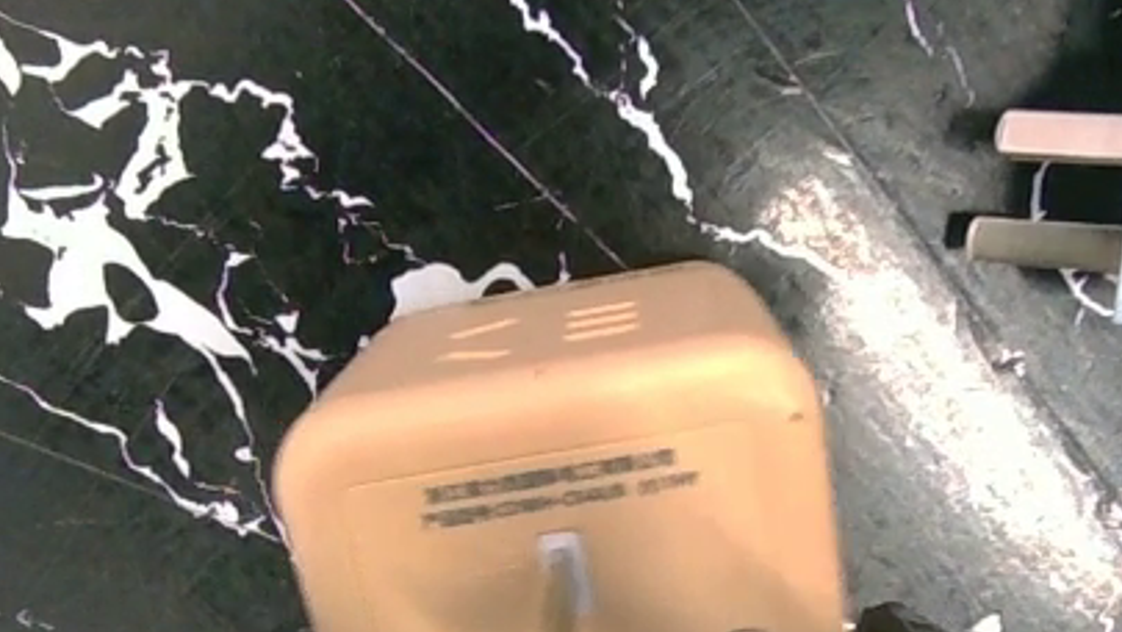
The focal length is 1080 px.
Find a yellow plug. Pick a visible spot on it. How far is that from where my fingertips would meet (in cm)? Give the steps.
Where the fingertips would meet: at (627, 619), depth ≈ 14.9 cm
Yellow plug: at (555, 497), depth ≈ 10.7 cm
Ahead = object depth − fingertip depth = 10.7 − 14.9 = -4.2 cm
Right of the fingertips ≈ -0.7 cm
Down from the fingertips ≈ -1.7 cm
Total distance = √(ahead² + right² + down²) = √((-4.2)² + (-0.7)² + (-1.7)²) = 4.6 cm
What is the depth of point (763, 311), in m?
0.118
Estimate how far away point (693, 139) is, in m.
0.157
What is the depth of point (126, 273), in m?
0.161
